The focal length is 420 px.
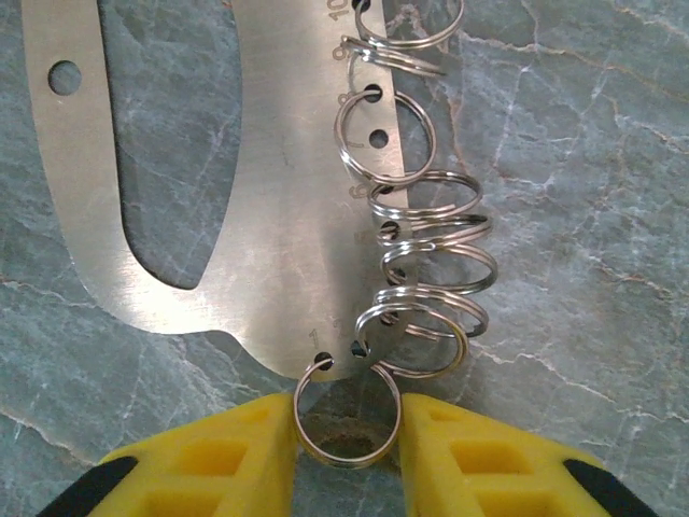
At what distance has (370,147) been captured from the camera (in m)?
0.093

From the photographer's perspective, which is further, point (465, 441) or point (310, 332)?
point (310, 332)

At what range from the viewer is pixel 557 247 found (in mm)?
93

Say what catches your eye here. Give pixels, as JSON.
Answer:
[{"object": "keyring", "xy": [340, 163]}, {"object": "end ring", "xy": [347, 463]}]

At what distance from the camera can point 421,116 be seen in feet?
0.307

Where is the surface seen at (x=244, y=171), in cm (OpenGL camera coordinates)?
(-2.4, 1.9, -9.6)

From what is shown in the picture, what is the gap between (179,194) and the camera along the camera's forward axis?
9.6cm

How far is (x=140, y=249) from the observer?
9.7cm

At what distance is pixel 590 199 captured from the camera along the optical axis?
9.2cm

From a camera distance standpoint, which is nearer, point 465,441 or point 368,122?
point 465,441

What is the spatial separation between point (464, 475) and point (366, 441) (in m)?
0.038

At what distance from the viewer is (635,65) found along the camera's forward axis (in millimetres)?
92

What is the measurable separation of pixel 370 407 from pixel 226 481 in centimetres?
4.3

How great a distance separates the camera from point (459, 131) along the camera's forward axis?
0.094 meters

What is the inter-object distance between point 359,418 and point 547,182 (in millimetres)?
68

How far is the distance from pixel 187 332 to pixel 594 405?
9.3 cm

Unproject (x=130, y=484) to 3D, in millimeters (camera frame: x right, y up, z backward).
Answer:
(-30, -32, -58)
